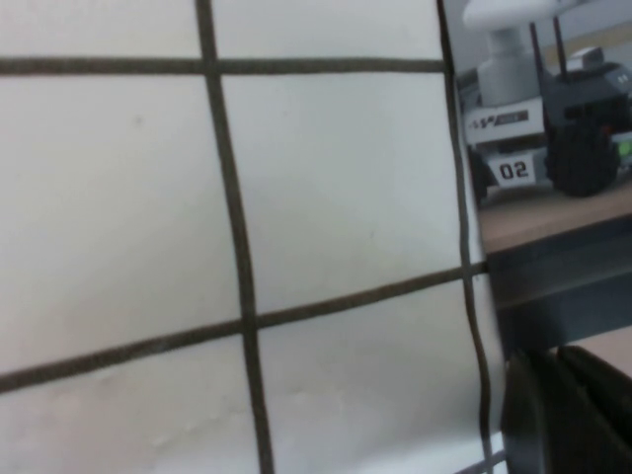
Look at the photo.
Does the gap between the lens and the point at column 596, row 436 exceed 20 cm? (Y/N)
N.
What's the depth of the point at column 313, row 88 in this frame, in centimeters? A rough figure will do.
11
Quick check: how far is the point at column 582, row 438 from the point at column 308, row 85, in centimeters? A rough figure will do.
8
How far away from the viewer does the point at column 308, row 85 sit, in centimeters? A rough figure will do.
11
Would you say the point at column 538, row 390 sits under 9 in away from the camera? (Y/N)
Y.
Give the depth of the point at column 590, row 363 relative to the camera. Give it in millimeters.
103
